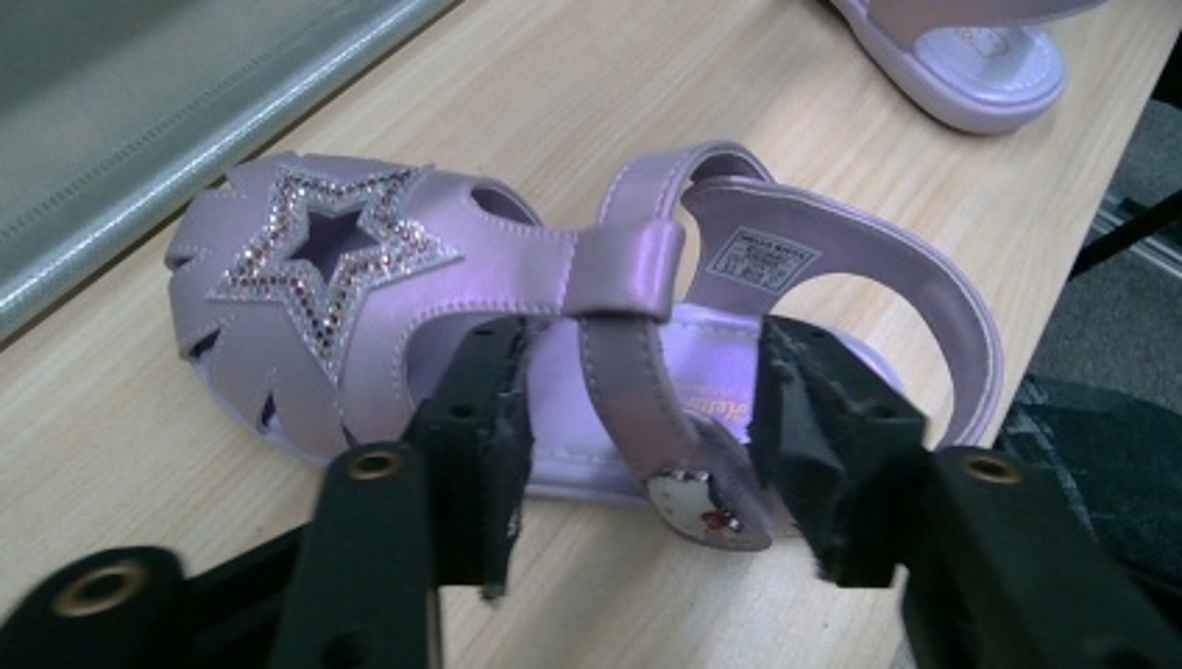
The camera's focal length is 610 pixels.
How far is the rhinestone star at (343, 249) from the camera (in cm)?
11.9
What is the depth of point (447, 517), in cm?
7.2
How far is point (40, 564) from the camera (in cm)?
13.2
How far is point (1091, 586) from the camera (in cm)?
5.1
